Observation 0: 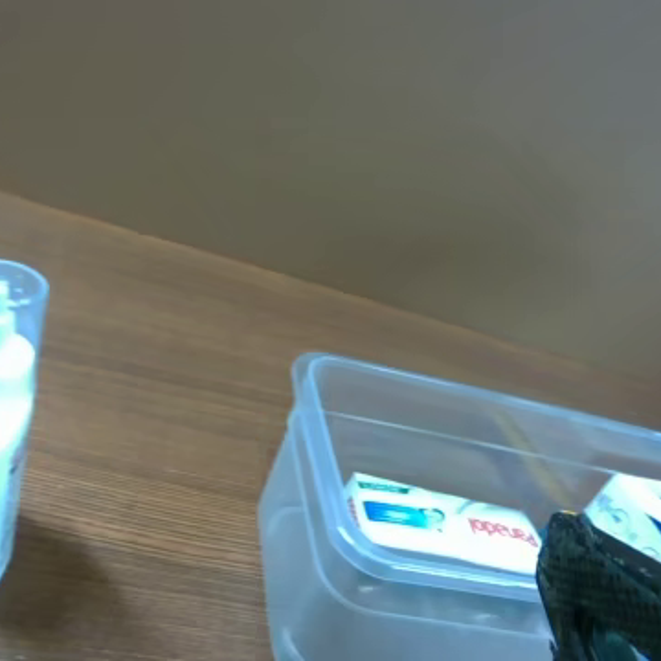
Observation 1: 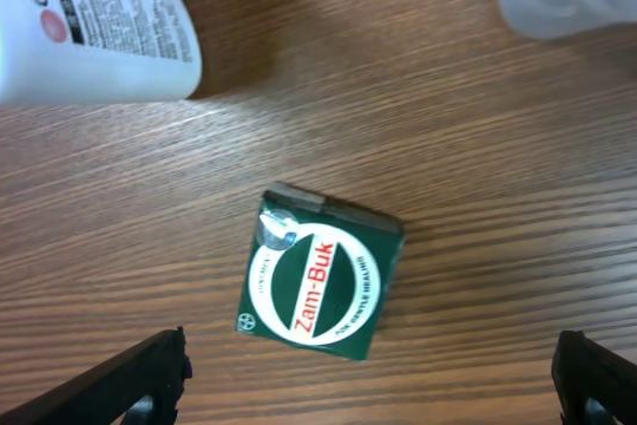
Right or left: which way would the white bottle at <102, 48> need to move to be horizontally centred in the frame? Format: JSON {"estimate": "right"}
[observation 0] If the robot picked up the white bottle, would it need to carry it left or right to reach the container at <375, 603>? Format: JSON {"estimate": "right"}
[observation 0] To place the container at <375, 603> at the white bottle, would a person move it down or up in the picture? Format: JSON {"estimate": "up"}
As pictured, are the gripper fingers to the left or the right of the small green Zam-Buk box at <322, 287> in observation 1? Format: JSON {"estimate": "right"}
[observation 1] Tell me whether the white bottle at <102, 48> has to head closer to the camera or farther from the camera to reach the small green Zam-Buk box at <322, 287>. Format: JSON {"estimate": "farther"}
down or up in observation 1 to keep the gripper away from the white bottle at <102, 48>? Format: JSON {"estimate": "down"}
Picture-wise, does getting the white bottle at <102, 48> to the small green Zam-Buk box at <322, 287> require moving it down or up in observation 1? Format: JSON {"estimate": "down"}
